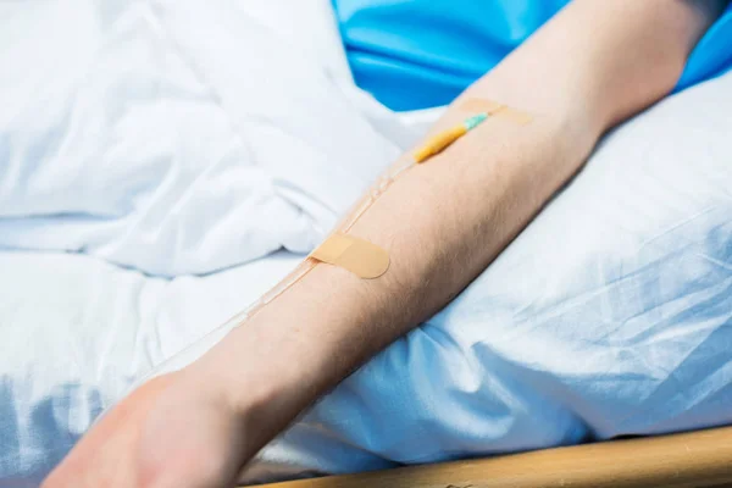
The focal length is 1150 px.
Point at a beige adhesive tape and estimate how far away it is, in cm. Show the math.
Position in the image: (353, 255)
Edges: (319, 247), (388, 265)
Size in the image = sqrt((388 - 319)^2 + (265 - 247)^2) = 71 px
True size ≈ 4.8 cm
Depth = focal length * true size / size in the image = 1150 * 4.8 / 71 = 77.7 cm
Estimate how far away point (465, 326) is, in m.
0.759
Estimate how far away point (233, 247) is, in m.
0.851
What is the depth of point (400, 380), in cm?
73.7
